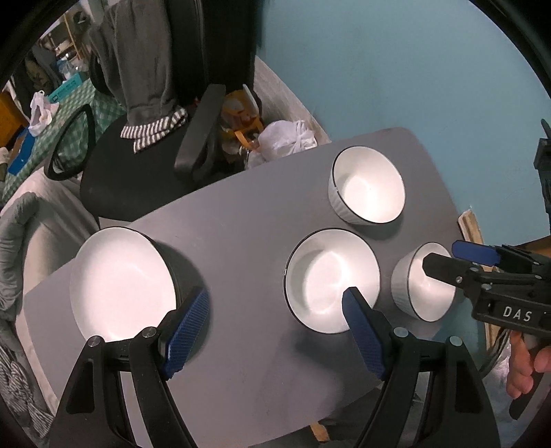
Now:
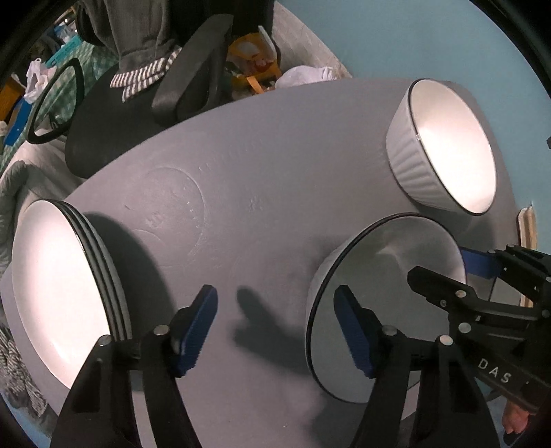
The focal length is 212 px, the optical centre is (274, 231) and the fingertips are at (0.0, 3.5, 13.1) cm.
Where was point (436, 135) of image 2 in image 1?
[363, 180]
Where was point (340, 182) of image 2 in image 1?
[298, 219]
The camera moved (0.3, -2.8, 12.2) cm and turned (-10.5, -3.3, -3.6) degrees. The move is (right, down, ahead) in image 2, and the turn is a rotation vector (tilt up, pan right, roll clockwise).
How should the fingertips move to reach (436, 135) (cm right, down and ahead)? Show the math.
Same point in image 1: (363, 180)
Lens distortion: too large to triangulate
Depth by eye ≈ 13.7 cm
Right of the camera ≈ 14.8 cm
Down from the camera ≈ -8.9 cm
From the fingertips = (right, down, depth) − fingertips = (14.8, -8.9, 13.7) − (0.0, 3.5, 13.1) = (14.8, -12.4, 0.6) cm
Is that point where the fingertips would close? no
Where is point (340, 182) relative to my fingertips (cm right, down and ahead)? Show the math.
Same point in image 1: (298, 219)
Lens distortion: too large to triangulate
Depth by eye ≈ 14.7 cm
Right of the camera ≈ 4.8 cm
Down from the camera ≈ -3.6 cm
From the fingertips = (right, down, depth) − fingertips = (4.8, -3.6, 14.7) − (0.0, 3.5, 13.1) = (4.8, -7.1, 1.6) cm
Is that point where the fingertips would close? no
